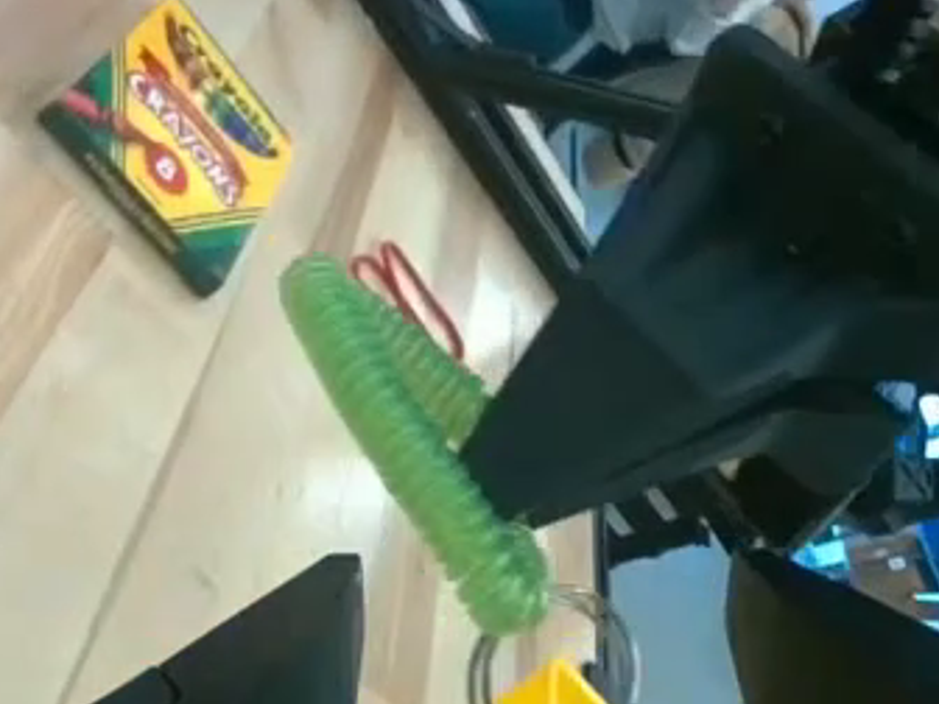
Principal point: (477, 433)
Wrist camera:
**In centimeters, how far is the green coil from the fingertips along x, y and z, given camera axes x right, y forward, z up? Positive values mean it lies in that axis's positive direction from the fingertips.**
(-2.0, 2.2, 2.4)

